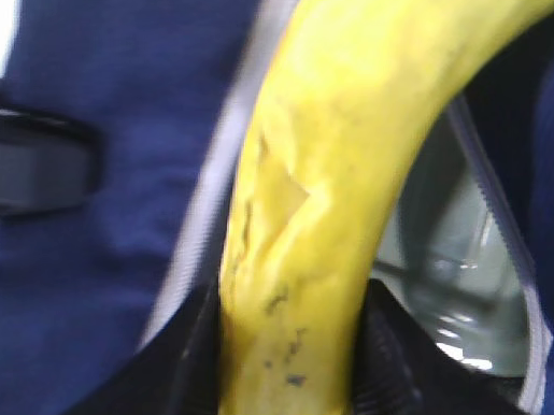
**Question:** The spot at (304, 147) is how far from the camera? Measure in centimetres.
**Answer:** 8.5 centimetres

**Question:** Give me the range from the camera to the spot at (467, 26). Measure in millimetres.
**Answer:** 81 millimetres

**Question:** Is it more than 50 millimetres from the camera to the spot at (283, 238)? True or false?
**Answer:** true

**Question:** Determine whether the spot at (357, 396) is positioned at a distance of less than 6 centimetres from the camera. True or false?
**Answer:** false

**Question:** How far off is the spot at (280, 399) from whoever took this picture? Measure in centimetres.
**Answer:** 9.6 centimetres

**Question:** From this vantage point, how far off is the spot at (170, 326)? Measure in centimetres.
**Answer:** 9.6 centimetres

